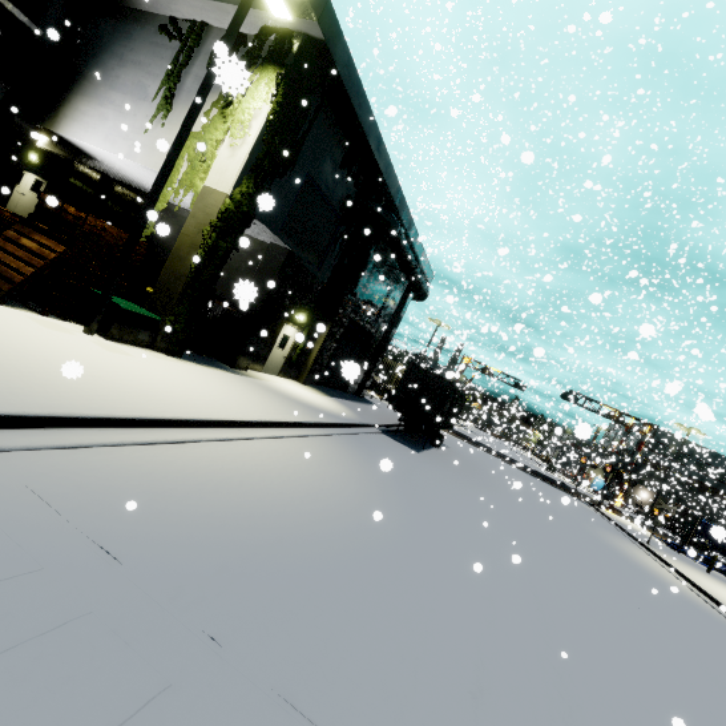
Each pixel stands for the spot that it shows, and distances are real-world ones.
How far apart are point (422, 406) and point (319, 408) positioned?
5.53 meters

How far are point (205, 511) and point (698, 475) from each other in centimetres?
8972

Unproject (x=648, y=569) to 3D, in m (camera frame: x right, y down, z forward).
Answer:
(12.09, 8.81, 17.86)

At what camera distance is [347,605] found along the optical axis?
4.74 m

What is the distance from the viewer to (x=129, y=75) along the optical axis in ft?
48.0

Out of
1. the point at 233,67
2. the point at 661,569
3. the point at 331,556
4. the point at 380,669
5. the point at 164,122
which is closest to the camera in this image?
the point at 233,67

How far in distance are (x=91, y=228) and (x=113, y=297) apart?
70.3 inches

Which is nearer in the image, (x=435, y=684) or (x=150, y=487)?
(x=435, y=684)

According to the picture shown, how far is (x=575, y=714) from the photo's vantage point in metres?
4.76

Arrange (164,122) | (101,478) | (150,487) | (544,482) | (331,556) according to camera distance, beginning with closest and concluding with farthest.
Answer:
(101,478)
(150,487)
(331,556)
(164,122)
(544,482)

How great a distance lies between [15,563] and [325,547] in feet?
11.7

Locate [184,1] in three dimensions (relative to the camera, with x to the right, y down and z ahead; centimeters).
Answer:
(-553, -1111, 1335)

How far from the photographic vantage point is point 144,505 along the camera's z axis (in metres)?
4.76

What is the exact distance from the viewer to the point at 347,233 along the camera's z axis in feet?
65.6

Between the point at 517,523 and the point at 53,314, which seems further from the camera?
the point at 517,523

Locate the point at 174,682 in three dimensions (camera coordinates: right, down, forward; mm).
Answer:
(-1288, 2193, 2875)

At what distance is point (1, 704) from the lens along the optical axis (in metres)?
2.28

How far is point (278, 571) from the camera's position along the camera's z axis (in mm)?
4754

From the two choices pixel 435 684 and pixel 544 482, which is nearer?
pixel 435 684

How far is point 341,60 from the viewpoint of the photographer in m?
12.9

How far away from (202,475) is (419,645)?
3715 millimetres

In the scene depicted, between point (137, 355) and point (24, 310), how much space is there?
9.31ft

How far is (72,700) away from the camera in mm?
2456
